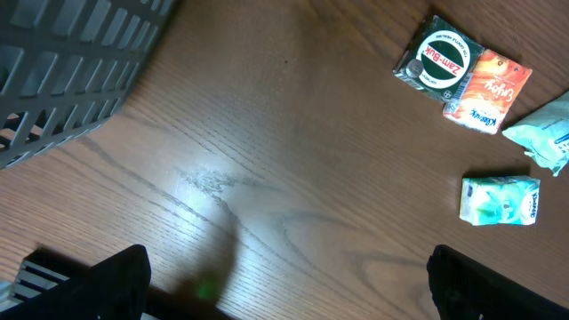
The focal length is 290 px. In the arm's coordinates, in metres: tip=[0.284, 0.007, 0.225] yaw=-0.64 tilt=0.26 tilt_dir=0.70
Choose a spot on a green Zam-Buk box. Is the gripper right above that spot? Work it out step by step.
Green Zam-Buk box: at (441, 54)
Where the gripper would land: (273, 148)
Offset right in the picture ≈ 0.168 m
Offset up in the picture ≈ 0.100 m
Picture right, in the arm's axes = (cos(yaw), sin(yaw)) = (cos(-0.64), sin(-0.64)) = (0.802, -0.597)
Picture up, in the arm's axes = (-sin(yaw), cos(yaw)) = (0.597, 0.802)
Move = offset right × picture right + offset up × picture up = 0.168 × (0.802, -0.597) + 0.100 × (0.597, 0.802) = (0.194, -0.020) m
New position = tip + move = (0.284, 0.007) + (0.194, -0.020) = (0.478, -0.013) m
Distance to move = √(0.194² + (-0.020)²) = 0.195 m
Lined up (within 0.02 m)? 0.195 ≥ 0.02, so no
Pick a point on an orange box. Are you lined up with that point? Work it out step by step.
Orange box: at (499, 76)
Where the gripper would land: (273, 148)
Offset right in the picture ≈ 0.227 m
Offset up in the picture ≈ 0.080 m
Picture right, in the arm's axes = (cos(yaw), sin(yaw)) = (cos(-0.64), sin(-0.64)) = (0.802, -0.597)
Picture up, in the arm's axes = (-sin(yaw), cos(yaw)) = (0.597, 0.802)
Move = offset right × picture right + offset up × picture up = 0.227 × (0.802, -0.597) + 0.080 × (0.597, 0.802) = (0.230, -0.071) m
New position = tip + move = (0.284, 0.007) + (0.230, -0.071) = (0.514, -0.064) m
Distance to move = √(0.230² + (-0.071)²) = 0.241 m
Lined up (within 0.02 m)? 0.241 ≥ 0.02, so no
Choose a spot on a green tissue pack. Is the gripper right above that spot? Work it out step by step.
Green tissue pack: at (499, 199)
Where the gripper would land: (273, 148)
Offset right in the picture ≈ 0.252 m
Offset up in the picture ≈ -0.052 m
Picture right, in the arm's axes = (cos(yaw), sin(yaw)) = (cos(-0.64), sin(-0.64)) = (0.802, -0.597)
Picture up, in the arm's axes = (-sin(yaw), cos(yaw)) = (0.597, 0.802)
Move = offset right × picture right + offset up × picture up = 0.252 × (0.802, -0.597) + (-0.052) × (0.597, 0.802) = (0.171, -0.192) m
New position = tip + move = (0.284, 0.007) + (0.171, -0.192) = (0.455, -0.185) m
Distance to move = √(0.171² + (-0.192)²) = 0.257 m
Lined up (within 0.02 m)? 0.257 ≥ 0.02, so no
